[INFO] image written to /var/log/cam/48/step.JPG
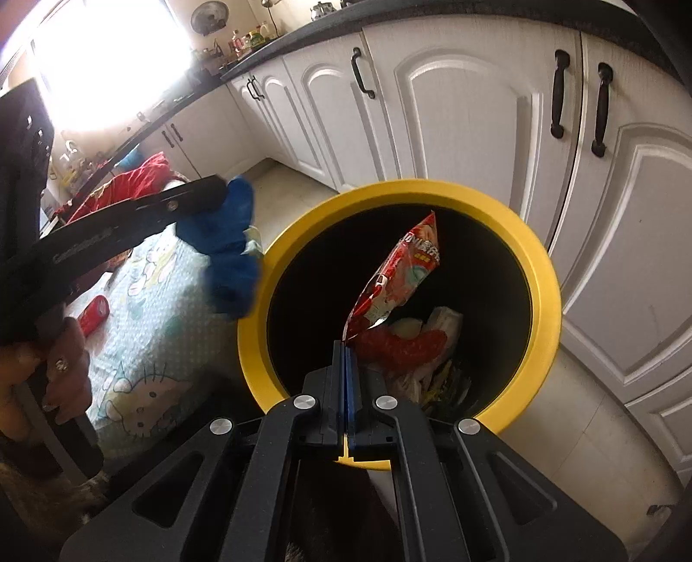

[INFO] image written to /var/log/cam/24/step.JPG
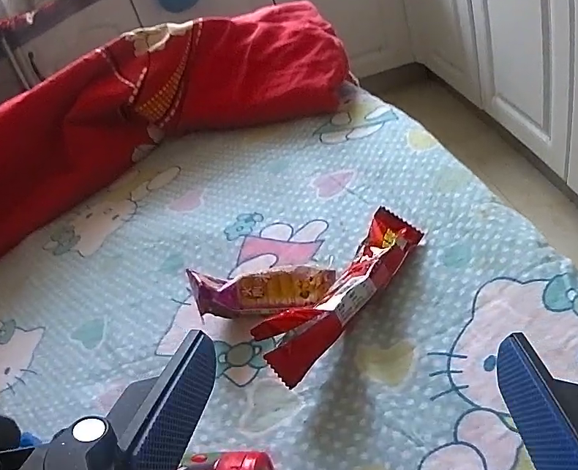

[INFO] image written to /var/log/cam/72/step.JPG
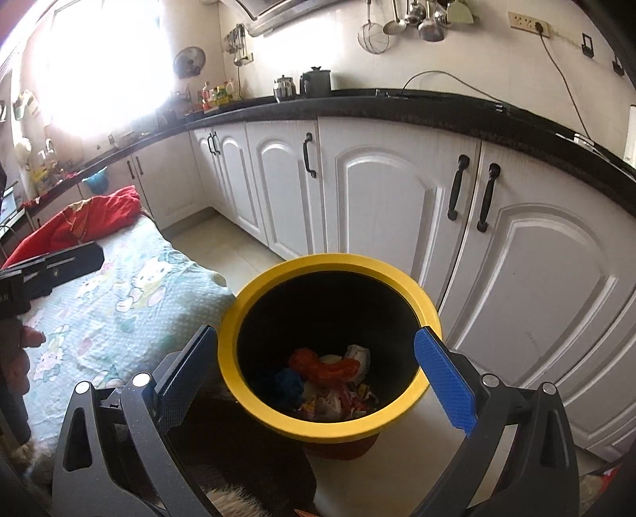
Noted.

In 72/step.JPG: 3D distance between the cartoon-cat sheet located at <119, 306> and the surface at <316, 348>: 0.364 m
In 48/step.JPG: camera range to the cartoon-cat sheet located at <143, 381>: 0.174 m
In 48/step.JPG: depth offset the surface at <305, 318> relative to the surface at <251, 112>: -0.837 m
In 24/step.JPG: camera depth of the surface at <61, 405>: 0.242 m
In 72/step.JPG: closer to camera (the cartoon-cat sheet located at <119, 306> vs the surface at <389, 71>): The cartoon-cat sheet located at <119, 306>
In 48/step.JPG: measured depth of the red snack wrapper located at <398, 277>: 0.135 m
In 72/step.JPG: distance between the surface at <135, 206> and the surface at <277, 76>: 1.322 m
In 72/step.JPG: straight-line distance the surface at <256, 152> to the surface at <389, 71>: 0.676 m
